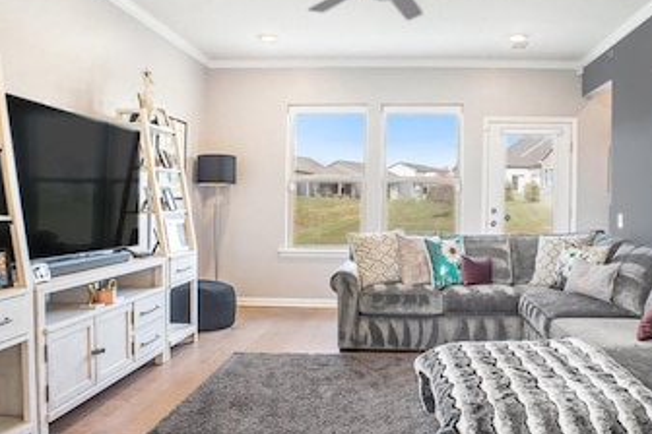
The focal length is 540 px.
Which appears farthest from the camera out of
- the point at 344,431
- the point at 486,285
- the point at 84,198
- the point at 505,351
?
the point at 486,285

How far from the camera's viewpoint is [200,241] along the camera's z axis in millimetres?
6072

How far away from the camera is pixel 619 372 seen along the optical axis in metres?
1.97

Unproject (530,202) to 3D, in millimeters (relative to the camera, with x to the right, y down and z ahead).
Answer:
(2247, -161, 5630)

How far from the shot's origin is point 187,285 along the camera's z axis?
468 centimetres

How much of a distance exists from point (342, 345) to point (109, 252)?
1743 mm

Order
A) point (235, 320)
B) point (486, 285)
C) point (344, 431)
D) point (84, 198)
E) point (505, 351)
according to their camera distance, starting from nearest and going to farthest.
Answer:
point (505, 351), point (344, 431), point (84, 198), point (486, 285), point (235, 320)

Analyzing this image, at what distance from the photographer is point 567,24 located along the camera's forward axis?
4.30 meters

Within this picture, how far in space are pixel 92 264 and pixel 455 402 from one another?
2.43m

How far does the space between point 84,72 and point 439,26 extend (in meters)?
2.75

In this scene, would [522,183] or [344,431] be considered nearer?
[344,431]

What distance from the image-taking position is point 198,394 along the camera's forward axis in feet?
11.0

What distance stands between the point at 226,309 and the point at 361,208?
1807mm

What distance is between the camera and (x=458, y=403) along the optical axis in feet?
5.88

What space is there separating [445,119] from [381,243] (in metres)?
2.00

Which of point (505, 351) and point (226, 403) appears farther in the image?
point (226, 403)

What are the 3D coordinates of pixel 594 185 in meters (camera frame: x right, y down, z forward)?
(2.91, -0.35, 5.47)

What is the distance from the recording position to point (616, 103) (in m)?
4.52

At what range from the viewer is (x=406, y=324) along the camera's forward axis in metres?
4.13

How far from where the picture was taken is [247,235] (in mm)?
6038

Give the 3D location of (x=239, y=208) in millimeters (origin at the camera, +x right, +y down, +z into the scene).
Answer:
(-886, -105, 6048)

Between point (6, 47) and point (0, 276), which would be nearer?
point (0, 276)

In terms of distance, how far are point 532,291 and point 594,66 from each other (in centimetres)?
255
